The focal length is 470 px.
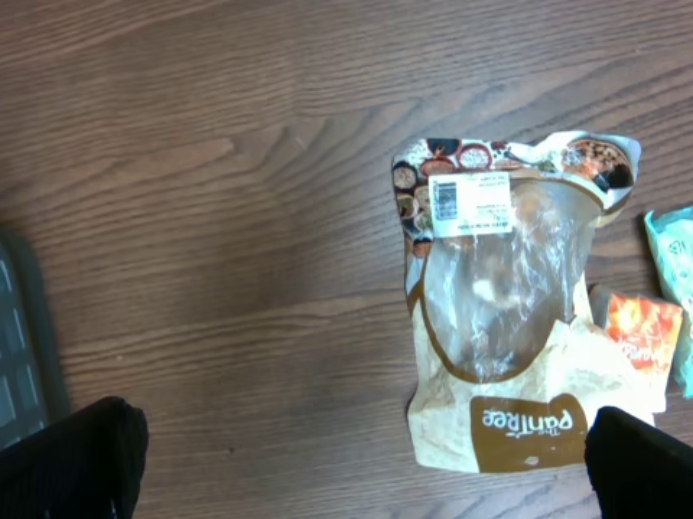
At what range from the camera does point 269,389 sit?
0.335m

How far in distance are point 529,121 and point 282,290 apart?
0.667ft

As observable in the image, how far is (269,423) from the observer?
0.337 meters

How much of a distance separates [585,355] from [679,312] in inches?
2.70

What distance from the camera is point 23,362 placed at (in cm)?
29.0

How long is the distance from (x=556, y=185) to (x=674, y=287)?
105 millimetres

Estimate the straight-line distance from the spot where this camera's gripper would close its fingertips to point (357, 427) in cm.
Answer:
25.3

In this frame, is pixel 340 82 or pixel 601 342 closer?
pixel 601 342

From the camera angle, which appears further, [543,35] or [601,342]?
[543,35]

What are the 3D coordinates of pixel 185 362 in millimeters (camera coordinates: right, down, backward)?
(-115, 74, -337)

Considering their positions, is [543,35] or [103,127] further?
[103,127]

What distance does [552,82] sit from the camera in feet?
1.010

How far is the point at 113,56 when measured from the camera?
32.5cm

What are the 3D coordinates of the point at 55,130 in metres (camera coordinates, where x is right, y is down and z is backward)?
(-0.203, -0.090, -0.331)

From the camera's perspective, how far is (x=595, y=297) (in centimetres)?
30.6

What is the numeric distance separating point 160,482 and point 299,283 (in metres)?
0.181

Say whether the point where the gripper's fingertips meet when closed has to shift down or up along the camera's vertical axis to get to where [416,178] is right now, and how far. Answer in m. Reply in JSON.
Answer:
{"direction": "up", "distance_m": 0.086}

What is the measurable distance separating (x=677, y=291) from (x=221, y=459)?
0.330 metres

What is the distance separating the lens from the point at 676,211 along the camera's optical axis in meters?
0.305

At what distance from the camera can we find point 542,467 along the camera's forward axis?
29.2 centimetres

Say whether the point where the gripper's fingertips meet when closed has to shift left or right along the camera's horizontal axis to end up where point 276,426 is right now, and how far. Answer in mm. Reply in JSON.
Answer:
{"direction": "left", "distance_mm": 52}

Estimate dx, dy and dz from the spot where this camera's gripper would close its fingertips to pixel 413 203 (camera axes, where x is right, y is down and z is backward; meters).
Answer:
(0.041, -0.070, -0.207)

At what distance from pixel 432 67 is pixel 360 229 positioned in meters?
0.119

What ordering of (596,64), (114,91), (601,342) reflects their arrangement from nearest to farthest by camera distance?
(601,342), (596,64), (114,91)

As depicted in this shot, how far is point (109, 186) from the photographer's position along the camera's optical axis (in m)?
0.332

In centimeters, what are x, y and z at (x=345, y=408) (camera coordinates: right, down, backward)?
(0.0, 10.6, -33.2)

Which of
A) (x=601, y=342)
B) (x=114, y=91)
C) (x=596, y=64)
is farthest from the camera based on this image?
(x=114, y=91)
